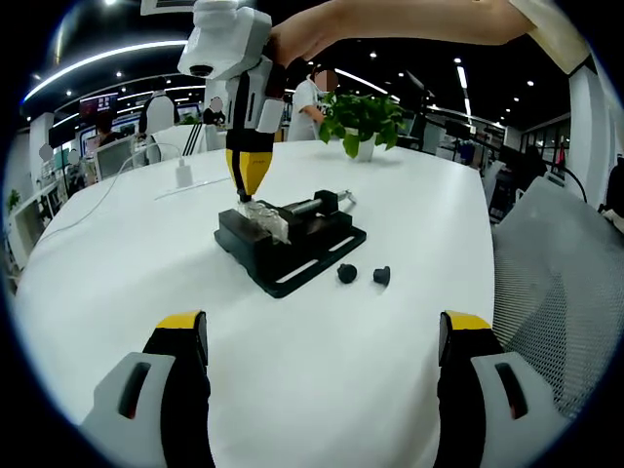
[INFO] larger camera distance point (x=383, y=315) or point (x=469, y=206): point (x=469, y=206)
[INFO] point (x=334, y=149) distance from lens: 1060 mm
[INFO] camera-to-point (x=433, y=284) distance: 192 mm
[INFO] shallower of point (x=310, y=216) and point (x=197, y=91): point (x=310, y=216)
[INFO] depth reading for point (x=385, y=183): 522 mm
